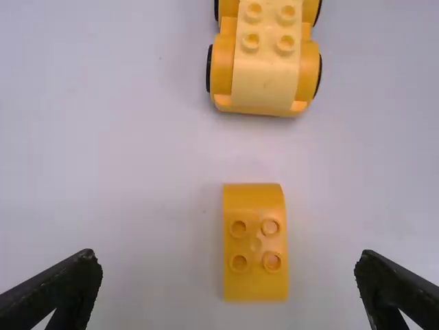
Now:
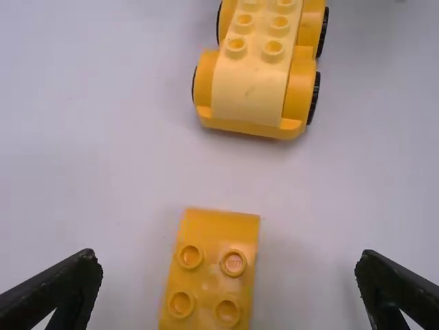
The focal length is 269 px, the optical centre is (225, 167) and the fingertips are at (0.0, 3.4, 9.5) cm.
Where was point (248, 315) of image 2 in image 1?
[287, 263]
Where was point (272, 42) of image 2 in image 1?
[285, 37]
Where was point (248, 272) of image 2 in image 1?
[282, 231]
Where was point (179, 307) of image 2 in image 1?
[237, 265]
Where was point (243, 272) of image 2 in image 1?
[279, 232]
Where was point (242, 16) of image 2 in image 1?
[251, 5]
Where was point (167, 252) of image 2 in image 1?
[208, 223]
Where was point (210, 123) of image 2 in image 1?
[227, 108]
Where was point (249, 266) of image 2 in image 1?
[282, 226]
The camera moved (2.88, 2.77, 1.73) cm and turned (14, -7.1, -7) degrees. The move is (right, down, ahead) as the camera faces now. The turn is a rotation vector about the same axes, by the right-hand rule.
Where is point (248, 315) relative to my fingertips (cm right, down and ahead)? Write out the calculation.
In image 1: (287, 263)
Lens distortion: small
With the camera's turn undone = (287, 263) rotated by (-14, 7.1, 7) degrees = (316, 362)
Disparity in x = 316 - 248 = 68 px
Pixels from centre = 316 - 225 = 91 px
Depth = (focal length * move right - pixels from centre * move ahead) / disparity = (269 * 2.88 - 91 * 1.73) / 68 = (774.72 - 157.43) / 68 = 617.29 / 68 = 9.1 cm
Right of the camera = (x - centre x) * depth / focal length = (248 - 225) * 9.1 / 269 = 0.8 cm
Down from the camera = (y - centre y) * depth / focal length = (315 - 167) * 9.1 / 269 = 5.0 cm
Offset = (right, down, depth) - fingertips = (0.8, 5.0, 9.1) - (0.0, 3.4, 9.5) = (0.8, 1.6, -0.4) cm
Between the fingers? maybe
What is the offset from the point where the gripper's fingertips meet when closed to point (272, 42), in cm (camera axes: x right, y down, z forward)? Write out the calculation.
In image 1: (285, 37)
Lens distortion: small
With the camera's turn undone = (285, 37) rotated by (-14, 7.1, 7) degrees = (326, 117)
Disparity in y = 117 - 42 = 75 px
Pixels from centre = 117 - 167 = -50 px
Depth = (focal length * move down - pixels from centre * move ahead) / disparity = (269 * 2.77 - (-50) * 1.73) / 75 = (745.13 - (-86.5)) / 75 = 831.63 / 75 = 11.1 cm
Right of the camera = (x - centre x) * depth / focal length = (272 - 225) * 11.1 / 269 = 1.9 cm
Down from the camera = (y - centre y) * depth / focal length = (42 - 167) * 11.1 / 269 = -5.2 cm
Offset = (right, down, depth) - fingertips = (1.9, -5.2, 11.1) - (0.0, 3.4, 9.5) = (1.9, -8.6, 1.6) cm
Between the fingers? no
